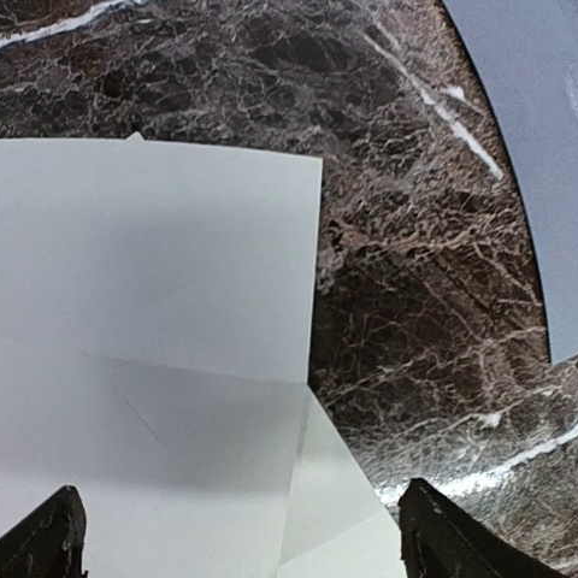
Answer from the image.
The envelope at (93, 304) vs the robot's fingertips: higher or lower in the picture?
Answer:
Higher.
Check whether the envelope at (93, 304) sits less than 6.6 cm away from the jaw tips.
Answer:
No.
